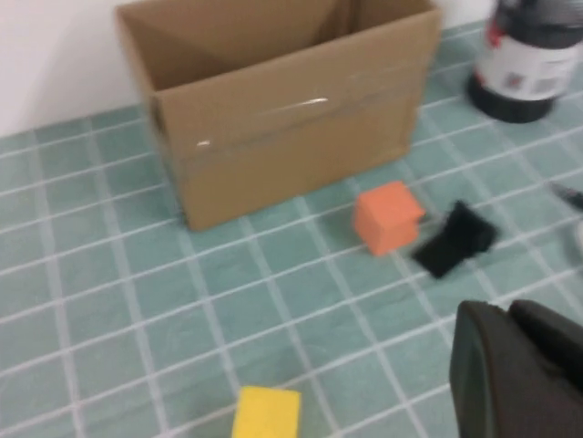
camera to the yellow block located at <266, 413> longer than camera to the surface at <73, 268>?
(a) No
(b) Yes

a

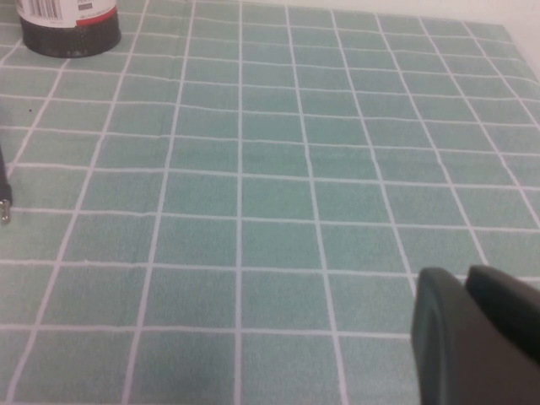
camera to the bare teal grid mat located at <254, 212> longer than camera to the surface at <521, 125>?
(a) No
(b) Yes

a

